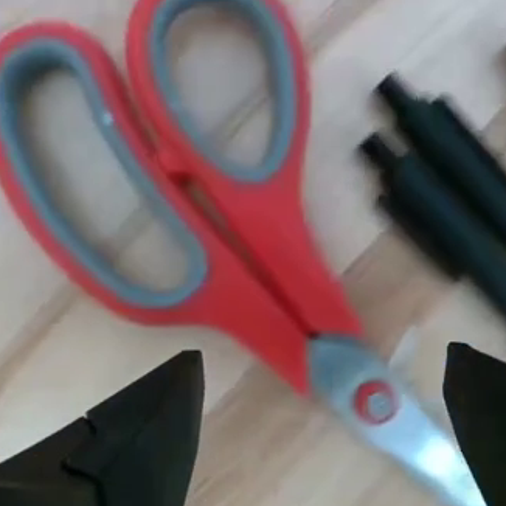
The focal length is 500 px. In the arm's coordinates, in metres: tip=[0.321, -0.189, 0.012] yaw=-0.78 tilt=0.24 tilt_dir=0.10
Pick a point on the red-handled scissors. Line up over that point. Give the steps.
Red-handled scissors: pixel (266, 295)
Where the gripper would land: (312, 354)
Offset right in the image ≈ -0.011 m
Offset up in the image ≈ 0.013 m
Image right, in the arm's axes = (cos(yaw), sin(yaw)) = (cos(-0.78), sin(-0.78)) = (0.711, -0.703)
Image up, in the arm's axes = (-sin(yaw), cos(yaw)) = (0.703, 0.711)
Move = offset right * image right + offset up * image up = -0.011 * (0.711, -0.703) + 0.013 * (0.703, 0.711) = (0.001, 0.017) m
New position = tip + move = (0.321, -0.189) + (0.001, 0.017) = (0.322, -0.172) m
Length of the move = sqrt(0.001^2 + 0.017^2) = 0.017 m
Lined up to begin with (within 0.02 m)? 0.017 < 0.02, so yes
